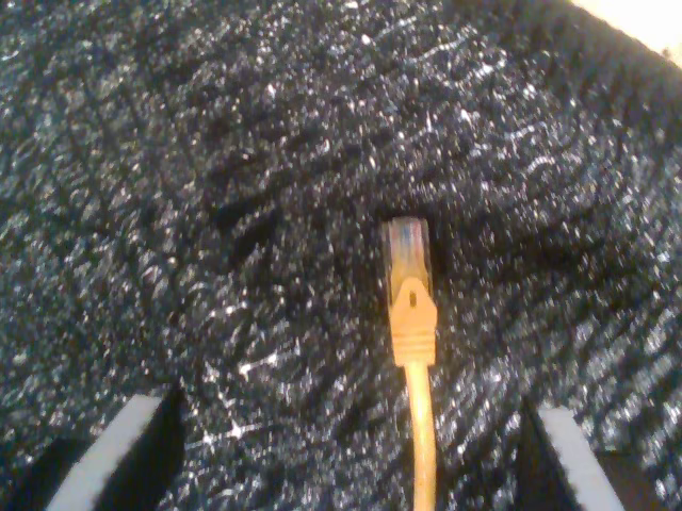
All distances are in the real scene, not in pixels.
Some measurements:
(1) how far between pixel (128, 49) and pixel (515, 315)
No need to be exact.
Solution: I get 5in.
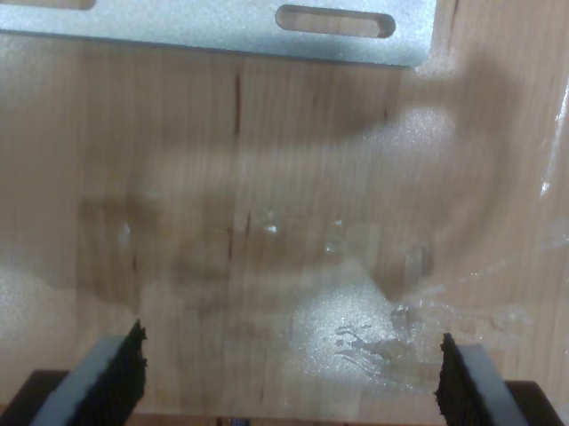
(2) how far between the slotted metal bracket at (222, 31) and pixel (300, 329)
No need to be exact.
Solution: I get 4in.
